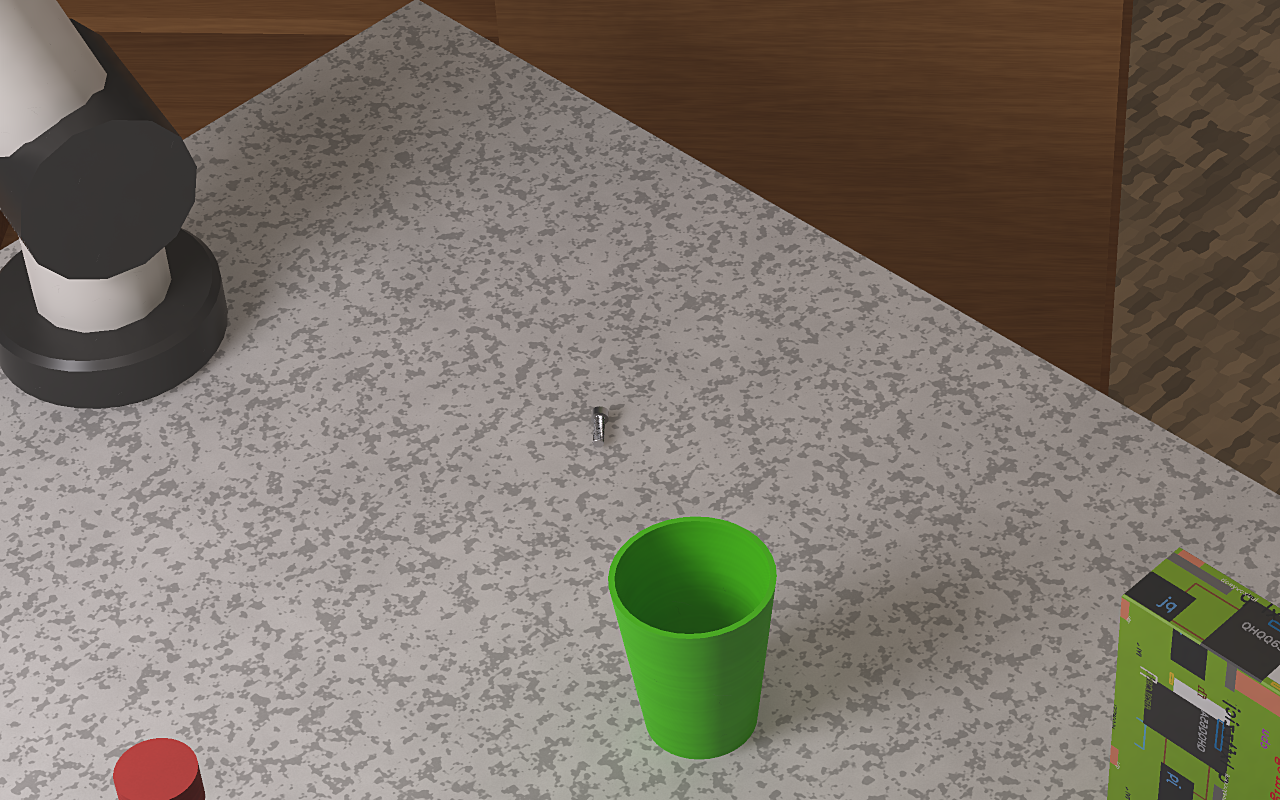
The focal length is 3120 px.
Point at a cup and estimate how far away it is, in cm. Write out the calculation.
Location: (695, 596)
Edge pixels: (668, 751), (700, 517)
Size in pixels = √((700 − 668)² + (751 − 517)²) = 236 px
Physical size ≈ 11.4 cm
Distance from the camera = focal length × physical size ÷ size in pixels = 3120 × 11.4 ÷ 236 = 150.7 cm
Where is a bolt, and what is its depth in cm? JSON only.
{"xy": [599, 424], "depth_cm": 164.3}
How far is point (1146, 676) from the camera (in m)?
1.343
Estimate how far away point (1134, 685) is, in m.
1.353
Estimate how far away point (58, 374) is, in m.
1.666
